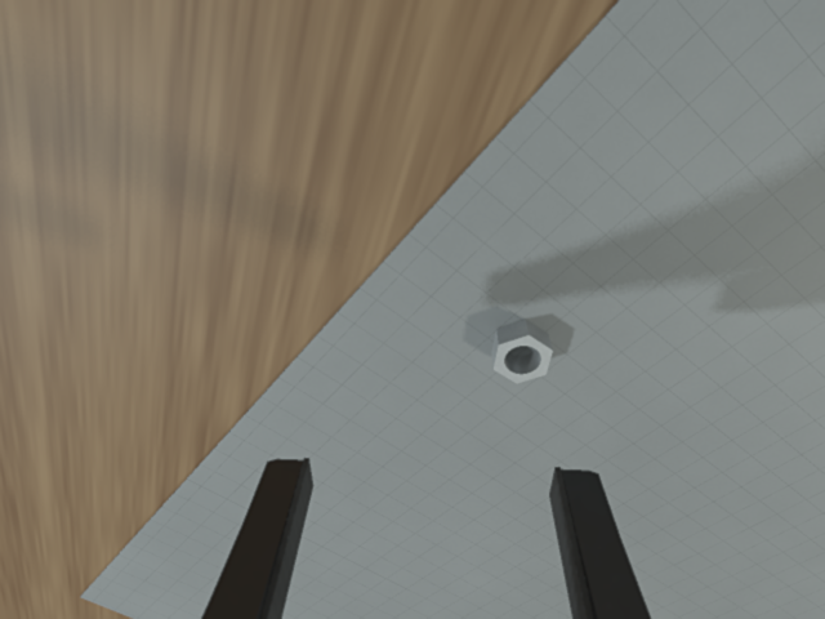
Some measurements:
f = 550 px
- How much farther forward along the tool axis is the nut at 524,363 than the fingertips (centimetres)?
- 4.2 cm
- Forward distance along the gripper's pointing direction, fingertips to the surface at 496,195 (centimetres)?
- 4.5 cm
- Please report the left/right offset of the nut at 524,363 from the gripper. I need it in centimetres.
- 2.2 cm right
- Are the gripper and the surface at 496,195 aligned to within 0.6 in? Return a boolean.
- false
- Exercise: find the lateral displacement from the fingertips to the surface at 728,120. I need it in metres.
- 0.055 m right
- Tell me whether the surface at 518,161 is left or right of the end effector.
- right
